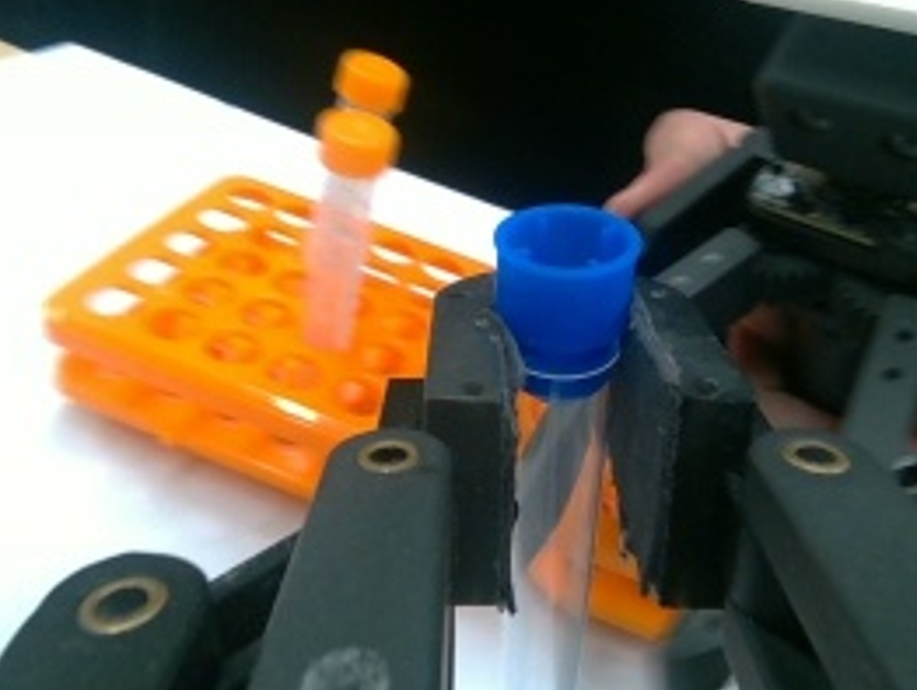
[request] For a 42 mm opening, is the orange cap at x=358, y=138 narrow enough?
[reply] yes
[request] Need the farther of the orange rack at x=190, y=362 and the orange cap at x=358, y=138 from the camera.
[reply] It would be the orange rack.
